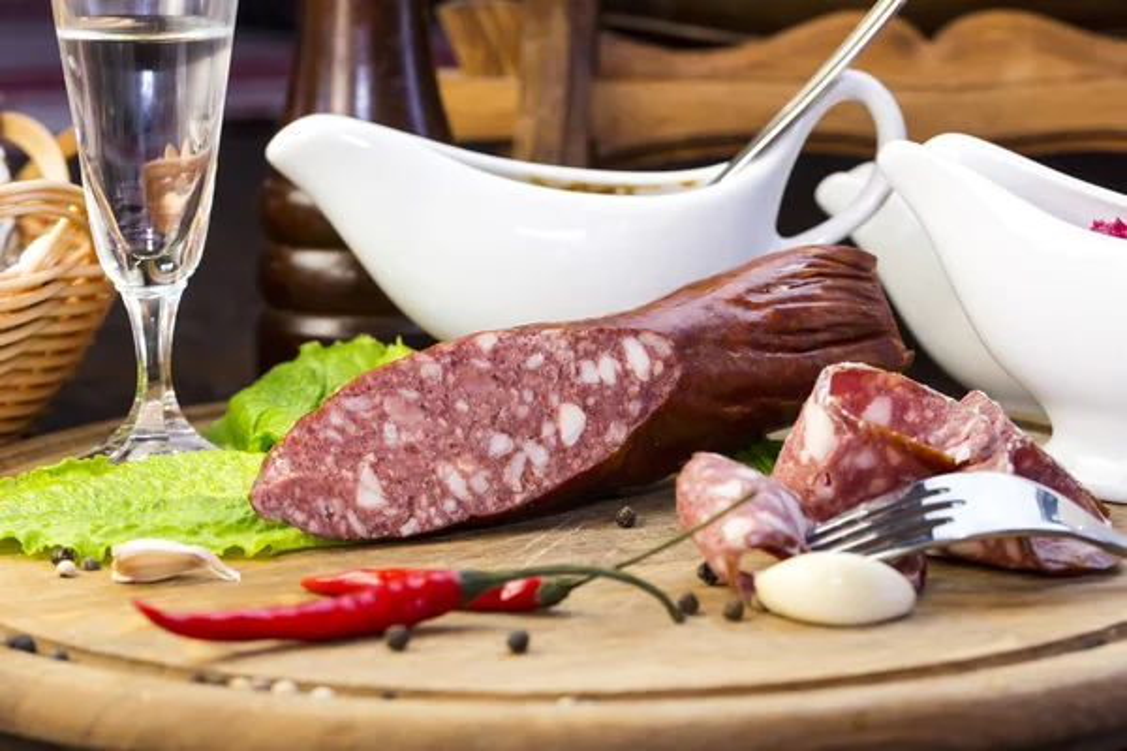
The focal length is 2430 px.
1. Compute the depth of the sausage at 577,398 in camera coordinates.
Around 19.6 in
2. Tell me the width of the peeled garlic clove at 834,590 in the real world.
Around 0.5 in
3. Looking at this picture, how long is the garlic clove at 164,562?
Around 0.9 in
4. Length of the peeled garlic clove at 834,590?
Around 1.1 in
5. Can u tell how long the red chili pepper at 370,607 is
Around 3.4 in
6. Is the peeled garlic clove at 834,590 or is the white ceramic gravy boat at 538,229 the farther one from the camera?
The white ceramic gravy boat
